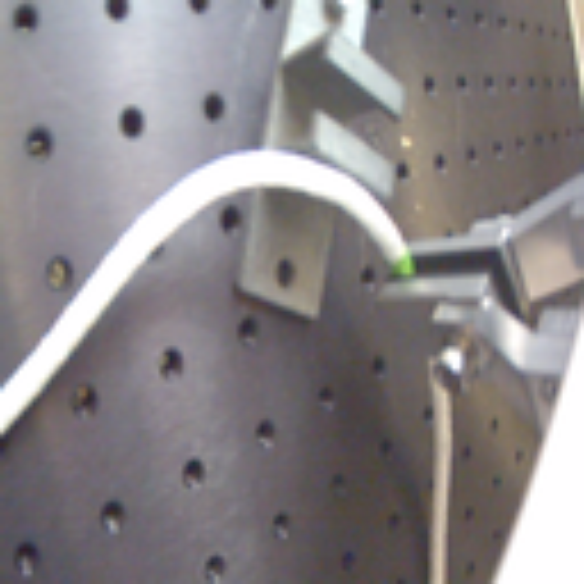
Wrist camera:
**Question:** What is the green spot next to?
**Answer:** The green spot is at the end of the thick, curved cable, next to the dark part of a metal fixture.

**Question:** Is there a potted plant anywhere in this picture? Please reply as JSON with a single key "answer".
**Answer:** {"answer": "no"}

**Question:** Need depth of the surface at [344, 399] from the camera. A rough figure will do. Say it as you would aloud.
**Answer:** Sixteen centimetres

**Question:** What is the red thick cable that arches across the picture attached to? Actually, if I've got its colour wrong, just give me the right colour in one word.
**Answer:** White

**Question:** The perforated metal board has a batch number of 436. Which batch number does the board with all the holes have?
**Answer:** The perforated metal board has batch number 436.

